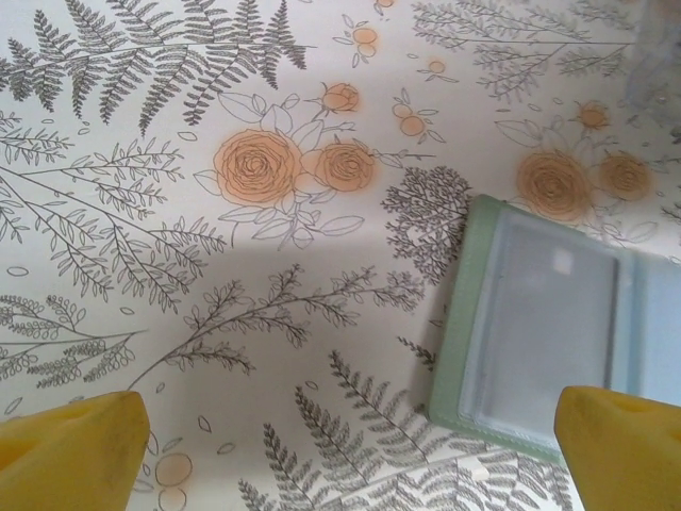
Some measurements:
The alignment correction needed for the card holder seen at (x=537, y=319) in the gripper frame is 84 mm right and 34 mm down.
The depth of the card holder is 184 mm.
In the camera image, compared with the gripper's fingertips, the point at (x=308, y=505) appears lower.
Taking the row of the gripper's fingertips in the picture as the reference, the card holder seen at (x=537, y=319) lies above it.
